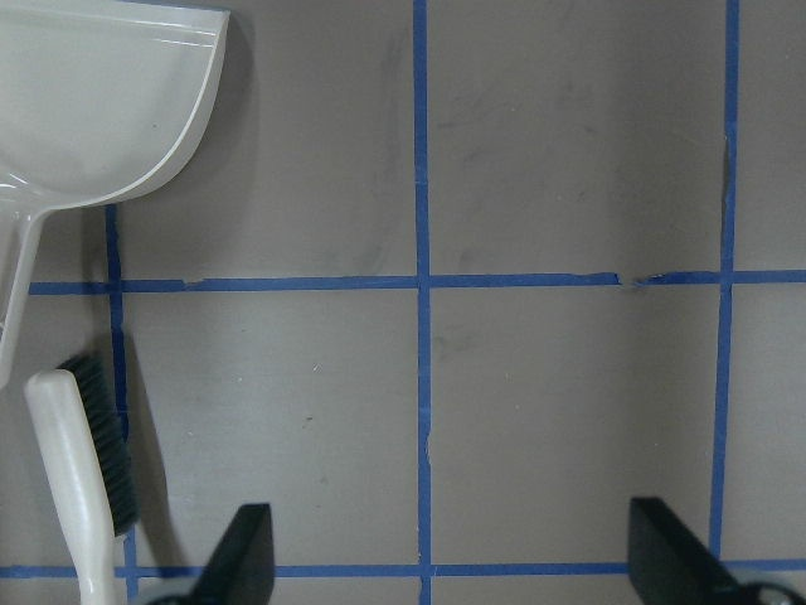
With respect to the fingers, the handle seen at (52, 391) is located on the left.
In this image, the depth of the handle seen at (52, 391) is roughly 0.41 meters.
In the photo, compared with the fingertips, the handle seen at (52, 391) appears higher.
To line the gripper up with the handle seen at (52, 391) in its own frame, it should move 0.26 meters to the left and 0.03 meters down.
